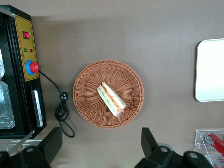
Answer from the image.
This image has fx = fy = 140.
(1) How much does the wrist need to advance for the fingertips to be even with the sandwich at (111, 99)?
Solution: approx. 354 millimetres
(2) The sandwich at (111, 99), left or right of the fingertips, and how much?
Solution: 8 millimetres right
